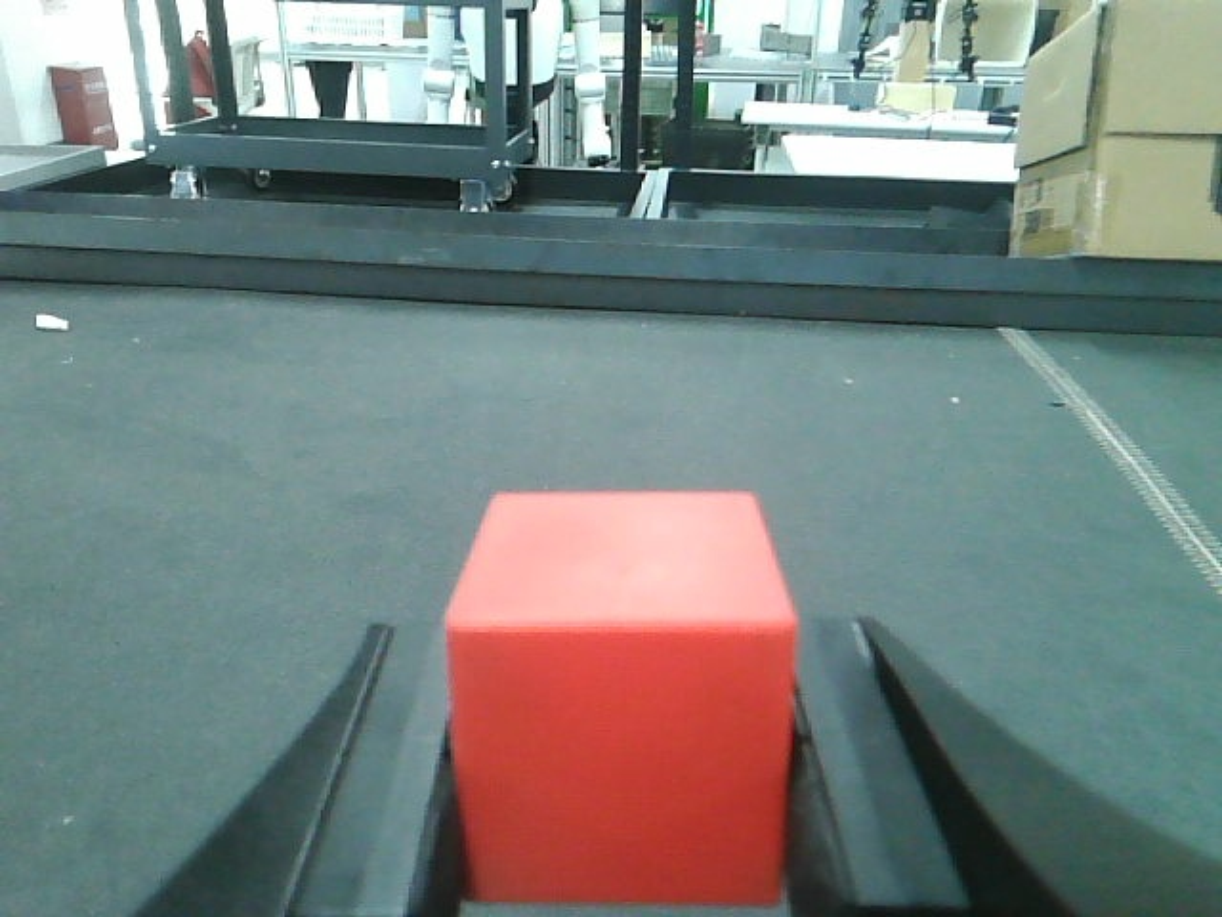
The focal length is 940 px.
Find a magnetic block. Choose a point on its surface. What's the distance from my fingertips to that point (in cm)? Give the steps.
Where the fingertips would meet: pixel (614, 662), depth ~ 12.0 cm
Magnetic block: pixel (621, 696), depth ~ 9.0 cm
Ahead = object depth - fingertip depth = 9.0 - 12.0 = -3.0 cm
Right of the fingertips ~ 0.1 cm
Down from the fingertips ~ -0.4 cm
Straight-line distance = sqrt(ahead**2 + right**2 + down**2) = sqrt((-3.0)**2 + 0.1**2 + (-0.4)**2) = 3.0 cm
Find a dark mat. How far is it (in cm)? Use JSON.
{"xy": [287, 438], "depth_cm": 75.4}
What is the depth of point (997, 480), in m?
0.710
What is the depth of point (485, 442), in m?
0.755
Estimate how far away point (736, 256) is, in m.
1.009
